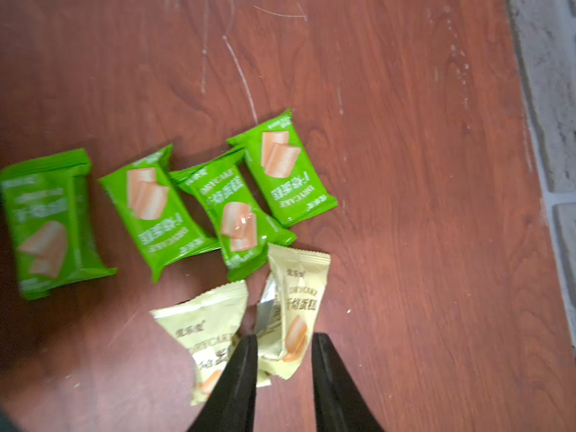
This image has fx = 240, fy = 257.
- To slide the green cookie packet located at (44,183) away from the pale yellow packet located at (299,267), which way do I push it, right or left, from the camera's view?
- left
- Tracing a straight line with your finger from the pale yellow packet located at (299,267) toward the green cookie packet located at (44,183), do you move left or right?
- left
